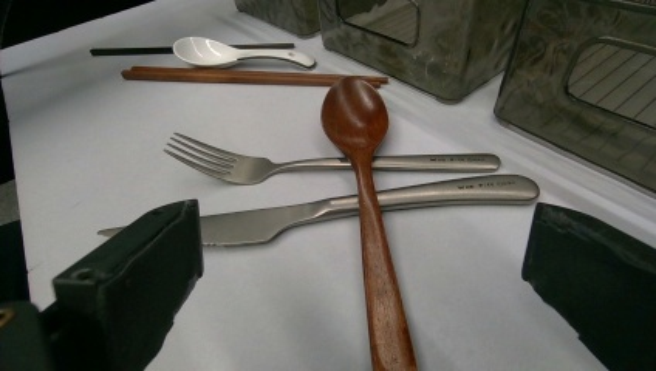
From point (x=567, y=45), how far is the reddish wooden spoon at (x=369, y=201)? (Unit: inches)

4.6 inches

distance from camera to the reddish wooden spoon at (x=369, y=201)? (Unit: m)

0.167 meters

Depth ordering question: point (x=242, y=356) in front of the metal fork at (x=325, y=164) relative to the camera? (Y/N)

Y

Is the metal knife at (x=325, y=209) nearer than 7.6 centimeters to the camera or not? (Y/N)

N

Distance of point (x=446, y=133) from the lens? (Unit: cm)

20.8 centimeters

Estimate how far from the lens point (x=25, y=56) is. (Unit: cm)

40.5 centimeters

